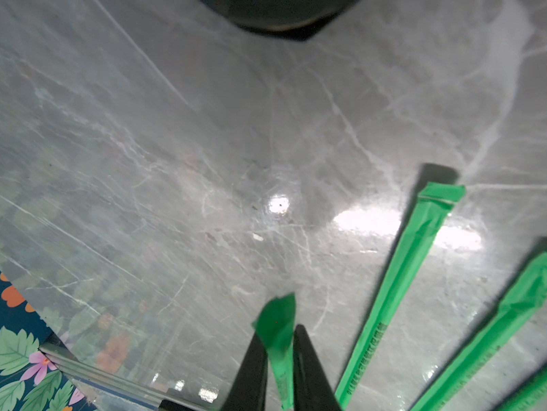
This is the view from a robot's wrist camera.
Along the camera's viewing axis, the point at column 331, row 209 is 10 centimeters out.
For the point at column 435, row 196 versus the point at column 54, row 290, closer to the camera is the point at column 435, row 196.
The distance between the lens and the point at column 200, row 301 is 17 centimeters.
Going straight from the point at column 195, row 151 to the point at column 468, row 162 covers 11 centimeters.
Of the point at column 195, row 151 and the point at column 332, row 95, the one farther from the camera is the point at column 195, row 151.
